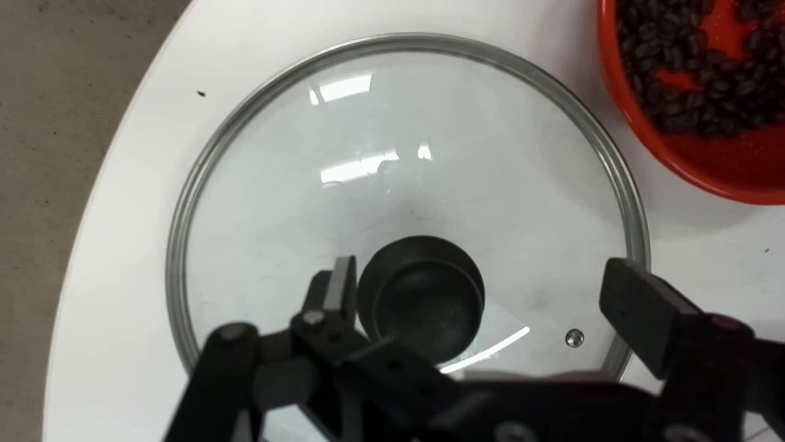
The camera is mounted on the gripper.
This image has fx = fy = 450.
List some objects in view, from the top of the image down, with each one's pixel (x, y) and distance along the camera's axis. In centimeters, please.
1. coffee bean: [648, 31], 21.7 cm
2. coffee bean: [754, 39], 22.6 cm
3. coffee bean: [677, 53], 22.4 cm
4. coffee bean: [711, 56], 22.6 cm
5. coffee bean: [646, 65], 22.3 cm
6. coffee bean: [708, 73], 22.8 cm
7. coffee bean: [670, 93], 22.8 cm
8. coffee bean: [708, 113], 22.8 cm
9. coffee bean: [754, 121], 22.7 cm
10. glass pot lid: [357, 148], 22.6 cm
11. red bowl: [749, 167], 21.2 cm

